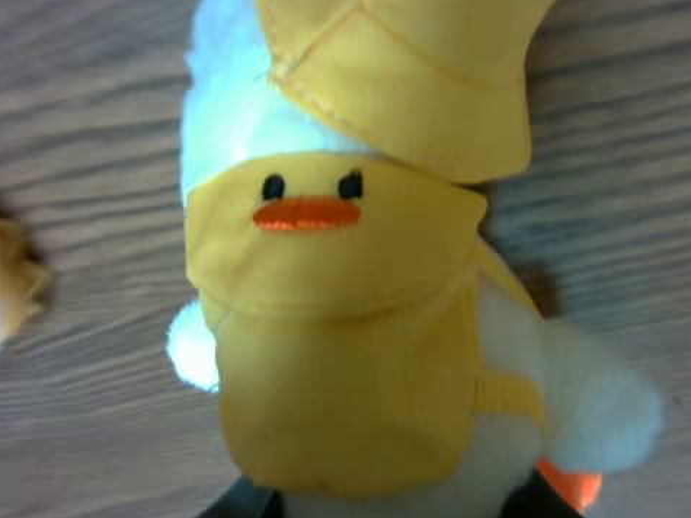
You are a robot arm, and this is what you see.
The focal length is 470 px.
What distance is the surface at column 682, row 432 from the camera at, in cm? 15.3 centimetres, roughly.
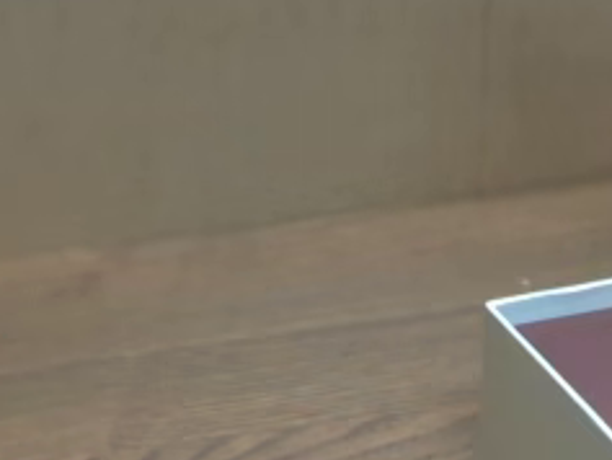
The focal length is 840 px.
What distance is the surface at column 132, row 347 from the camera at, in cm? 46.8 centimetres, roughly.
